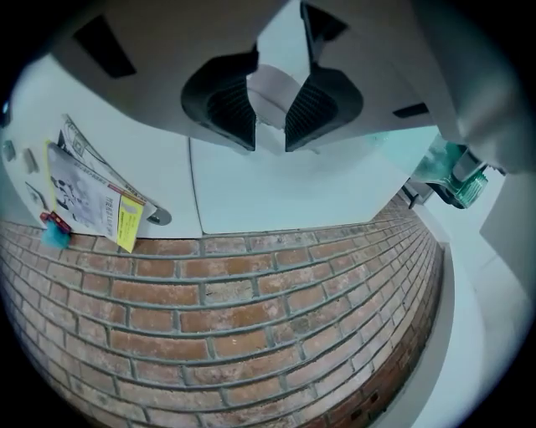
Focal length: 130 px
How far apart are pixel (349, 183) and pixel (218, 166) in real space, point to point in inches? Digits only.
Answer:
13.5
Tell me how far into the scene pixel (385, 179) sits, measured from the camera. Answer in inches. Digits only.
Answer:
14.7
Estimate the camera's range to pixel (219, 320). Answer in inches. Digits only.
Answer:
7.9
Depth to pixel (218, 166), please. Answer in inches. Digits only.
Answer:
8.0
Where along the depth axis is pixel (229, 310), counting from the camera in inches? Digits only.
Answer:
8.8
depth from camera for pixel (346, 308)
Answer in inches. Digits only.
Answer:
10.9
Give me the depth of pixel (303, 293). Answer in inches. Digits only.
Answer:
11.5
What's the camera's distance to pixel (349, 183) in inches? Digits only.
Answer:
13.1
